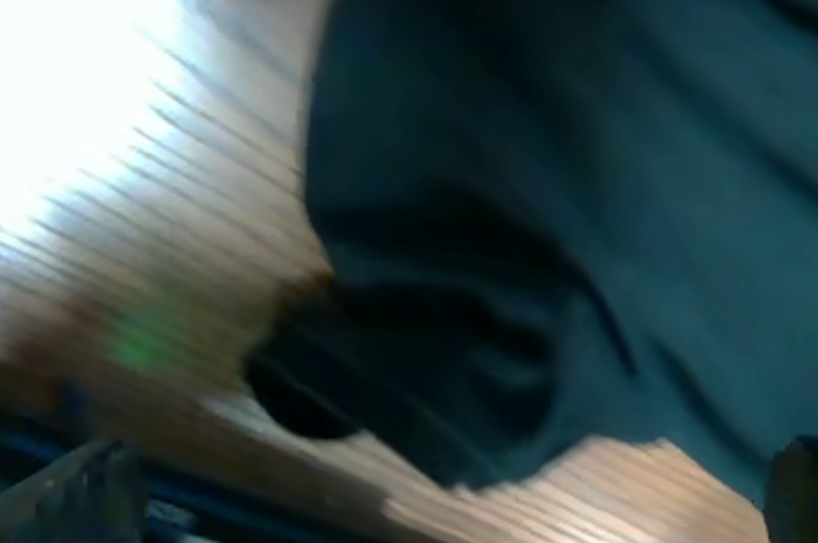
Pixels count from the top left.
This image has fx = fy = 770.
(1) What's the left-right separation from the fingertips to the crumpled sleeve at column 403, row 369?
Solution: 13mm to the left
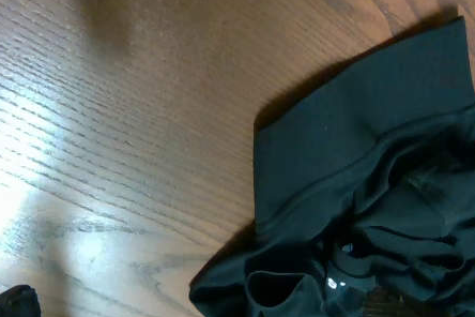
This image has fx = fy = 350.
(2) What's the left-right separation from the fingertips to the shirt at column 371, row 212?
Solution: 132mm to the right
